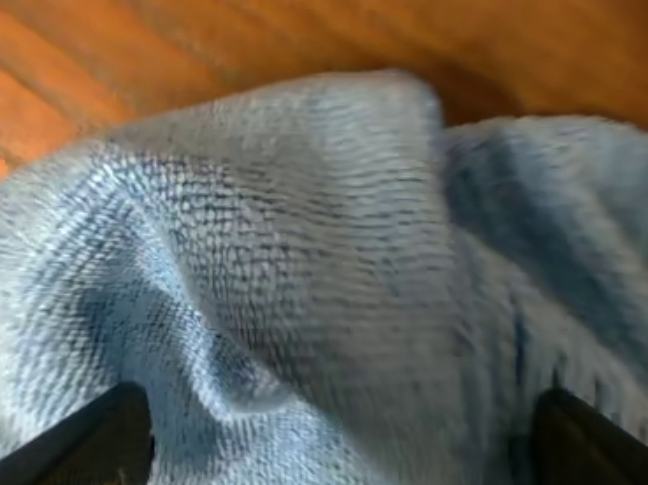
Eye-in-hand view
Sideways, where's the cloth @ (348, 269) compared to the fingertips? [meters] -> 0.002 m to the right
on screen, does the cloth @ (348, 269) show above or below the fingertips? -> above
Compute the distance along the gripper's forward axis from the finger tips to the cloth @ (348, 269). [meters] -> about 0.013 m
